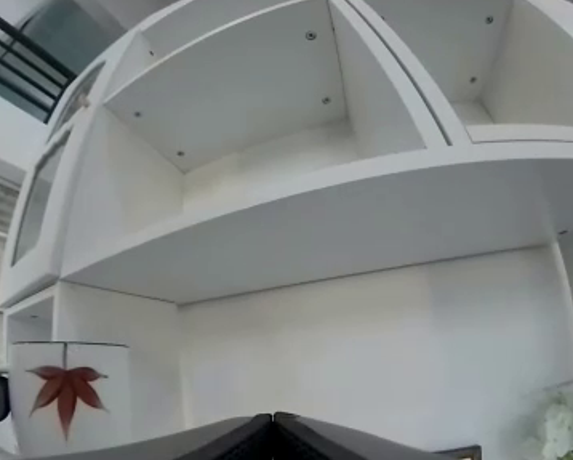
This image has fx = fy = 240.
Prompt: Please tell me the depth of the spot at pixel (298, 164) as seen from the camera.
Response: 0.481 m

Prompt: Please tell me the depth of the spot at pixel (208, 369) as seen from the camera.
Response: 0.367 m

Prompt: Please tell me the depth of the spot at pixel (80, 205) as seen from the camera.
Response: 0.282 m

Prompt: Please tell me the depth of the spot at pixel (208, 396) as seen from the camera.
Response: 0.348 m

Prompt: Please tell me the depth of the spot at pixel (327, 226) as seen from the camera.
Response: 0.204 m

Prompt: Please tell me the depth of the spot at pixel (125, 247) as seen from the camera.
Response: 0.193 m

